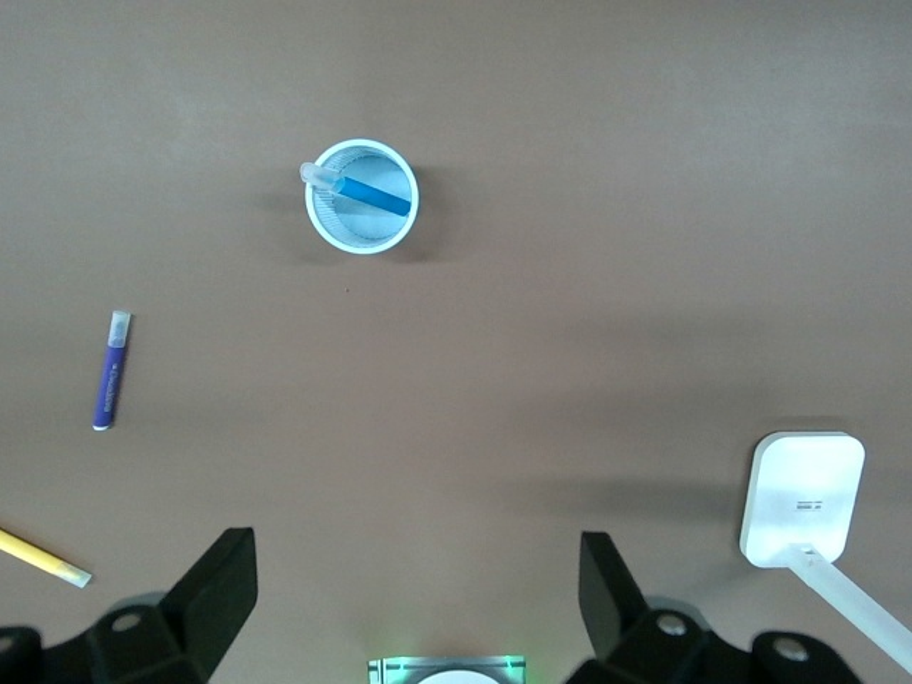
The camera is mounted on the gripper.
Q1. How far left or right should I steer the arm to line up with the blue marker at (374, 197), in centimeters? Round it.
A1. left 6 centimeters

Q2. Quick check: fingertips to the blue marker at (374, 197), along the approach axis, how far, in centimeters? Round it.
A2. 34 centimeters

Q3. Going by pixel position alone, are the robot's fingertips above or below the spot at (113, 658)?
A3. above

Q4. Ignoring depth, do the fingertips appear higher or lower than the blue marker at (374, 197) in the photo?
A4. lower

